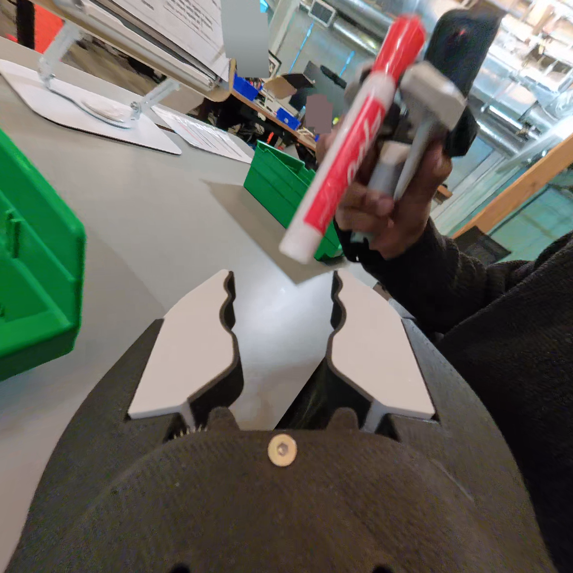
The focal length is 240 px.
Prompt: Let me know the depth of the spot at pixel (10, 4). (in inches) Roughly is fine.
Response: 100 inches

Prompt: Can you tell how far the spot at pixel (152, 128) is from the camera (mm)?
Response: 502 millimetres

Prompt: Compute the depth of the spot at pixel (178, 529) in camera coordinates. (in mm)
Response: 40 millimetres

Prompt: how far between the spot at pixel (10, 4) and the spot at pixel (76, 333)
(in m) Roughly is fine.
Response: 4.76 metres

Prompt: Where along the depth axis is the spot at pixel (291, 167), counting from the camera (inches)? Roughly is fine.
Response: 26 inches

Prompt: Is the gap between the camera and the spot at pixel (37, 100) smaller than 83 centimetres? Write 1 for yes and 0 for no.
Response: 1

